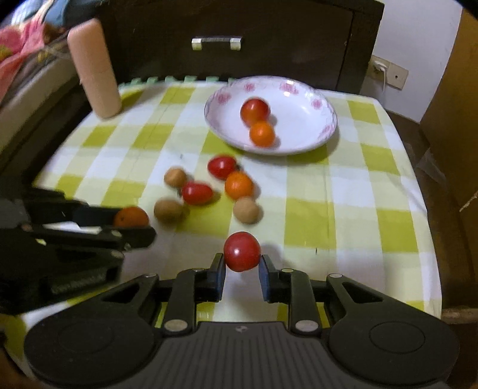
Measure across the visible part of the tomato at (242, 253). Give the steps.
Real size ≈ 2.6 cm
Edge pixels: (237, 232), (246, 270)
Apparent size = √((246 − 237)² + (270 − 232)²) = 39 px
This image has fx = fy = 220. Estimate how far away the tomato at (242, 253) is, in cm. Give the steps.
Depth = focal length × real size / apparent size = 220 × 2.6 / 39 = 14.7 cm
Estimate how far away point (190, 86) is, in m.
0.375
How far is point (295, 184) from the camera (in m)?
0.256
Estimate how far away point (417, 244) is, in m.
0.204
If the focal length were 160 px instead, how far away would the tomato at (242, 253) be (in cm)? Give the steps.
Depth = focal length × real size / apparent size = 160 × 2.6 / 39 = 10.7 cm
